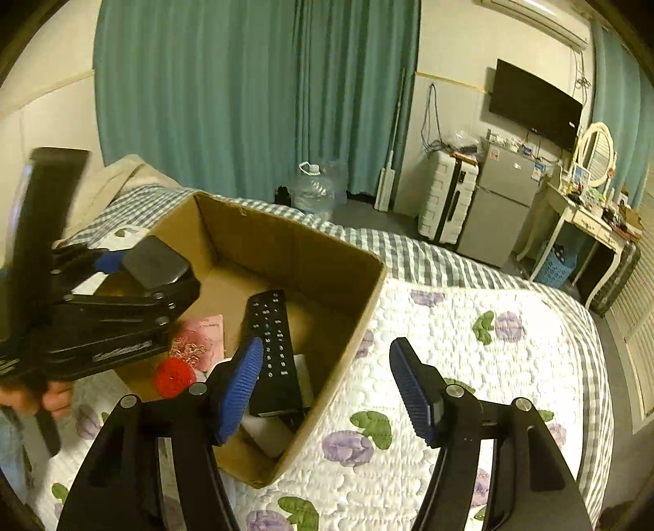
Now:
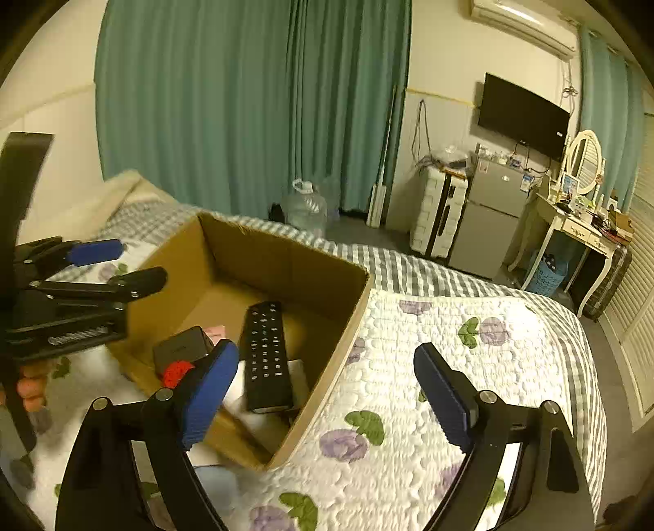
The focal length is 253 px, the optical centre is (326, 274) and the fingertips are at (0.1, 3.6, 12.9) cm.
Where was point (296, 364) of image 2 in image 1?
[299, 359]
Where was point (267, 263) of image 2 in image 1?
[270, 249]
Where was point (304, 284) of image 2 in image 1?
[310, 272]
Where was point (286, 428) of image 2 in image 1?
[288, 430]
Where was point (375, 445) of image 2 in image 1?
[382, 449]
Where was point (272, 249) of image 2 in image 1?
[275, 233]
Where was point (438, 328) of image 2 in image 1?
[452, 322]
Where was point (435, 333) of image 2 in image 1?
[448, 327]
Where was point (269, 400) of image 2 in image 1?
[273, 402]
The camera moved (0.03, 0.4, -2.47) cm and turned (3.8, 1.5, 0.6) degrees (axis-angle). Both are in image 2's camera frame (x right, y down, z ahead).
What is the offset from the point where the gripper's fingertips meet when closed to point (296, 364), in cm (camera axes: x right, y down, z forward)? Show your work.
Match in image 1: (299, 359)
Lens distortion: small
With the camera's turn undone = (299, 359) rotated by (-3.8, -1.5, -0.6) degrees = (293, 379)
Disparity in y = 379 − 364 = 15 px
Pixels from centre = 379 − 274 = 105 px
Depth = (focal length × move down − pixels from centre × move ahead) ÷ disparity = (253 × 0.4 − 105 × (-2.47)) ÷ 15 = (101.2 − (-259.35)) ÷ 15 = 360.55 ÷ 15 = 24.0 cm
Right of the camera ≈ -3.1 cm
Down from the camera ≈ 9.0 cm
From the fingertips = (right, down, depth) − fingertips = (-3.1, 9.0, 24.0) − (0.1, 3.6, 12.9) = (-3.2, 5.4, 11.1) cm
Between the fingers? no
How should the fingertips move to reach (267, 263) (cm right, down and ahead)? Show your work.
Match in image 1: (270, 249)
Lens distortion: small
With the camera's turn undone = (270, 249) rotated by (-3.8, -1.5, -0.6) degrees = (263, 266)
Disparity in x = 263 − 267 = -4 px, too small to triangulate
Estimated depth ≈ 28.2 cm
Right of the camera ≈ -6.8 cm
Down from the camera ≈ -1.2 cm
From the fingertips = (right, down, depth) − fingertips = (-6.8, -1.2, 28.2) − (0.1, 3.6, 12.9) = (-6.9, -4.8, 15.3) cm
Between the fingers? no
